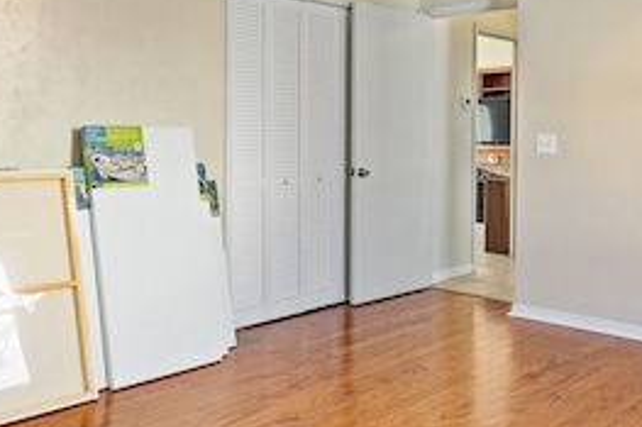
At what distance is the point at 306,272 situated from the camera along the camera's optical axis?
4.93m

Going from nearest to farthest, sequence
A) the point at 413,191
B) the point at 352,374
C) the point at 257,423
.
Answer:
the point at 257,423
the point at 352,374
the point at 413,191

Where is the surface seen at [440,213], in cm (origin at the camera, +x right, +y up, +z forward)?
(97, 2, 586)

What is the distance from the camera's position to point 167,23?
3.94 meters

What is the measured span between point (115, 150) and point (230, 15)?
1.15 m

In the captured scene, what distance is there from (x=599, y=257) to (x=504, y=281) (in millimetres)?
1462

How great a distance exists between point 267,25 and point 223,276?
161cm

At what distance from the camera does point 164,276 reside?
379 centimetres

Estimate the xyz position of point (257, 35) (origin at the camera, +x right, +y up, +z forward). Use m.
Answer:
(-0.40, 1.14, 4.41)

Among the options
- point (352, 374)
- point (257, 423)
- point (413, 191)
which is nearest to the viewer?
point (257, 423)

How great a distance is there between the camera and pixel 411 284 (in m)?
5.55

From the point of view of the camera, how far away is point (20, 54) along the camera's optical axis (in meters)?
3.38

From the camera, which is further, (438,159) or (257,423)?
(438,159)

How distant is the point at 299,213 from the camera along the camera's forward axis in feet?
15.8

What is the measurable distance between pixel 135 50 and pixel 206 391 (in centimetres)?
183

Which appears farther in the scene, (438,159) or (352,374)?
(438,159)

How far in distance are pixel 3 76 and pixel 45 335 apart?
123 centimetres

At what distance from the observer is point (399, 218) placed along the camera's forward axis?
5.40 meters

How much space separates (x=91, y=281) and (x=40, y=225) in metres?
0.38

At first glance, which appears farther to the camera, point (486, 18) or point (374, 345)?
point (486, 18)

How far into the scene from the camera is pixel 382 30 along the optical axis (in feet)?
16.7

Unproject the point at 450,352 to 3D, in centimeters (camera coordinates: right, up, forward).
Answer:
(72, -76, 411)

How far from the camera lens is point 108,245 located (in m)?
3.59
